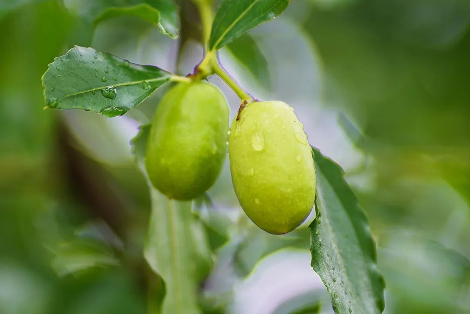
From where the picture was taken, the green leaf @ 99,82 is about 0.186 meters away.
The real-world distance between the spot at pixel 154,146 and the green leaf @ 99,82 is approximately 0.020 meters.
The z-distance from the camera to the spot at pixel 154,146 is 0.192 meters.
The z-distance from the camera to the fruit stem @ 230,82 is 0.197 meters.
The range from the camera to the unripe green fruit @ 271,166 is 0.177 meters.
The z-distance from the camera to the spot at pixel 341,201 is 0.204 meters.
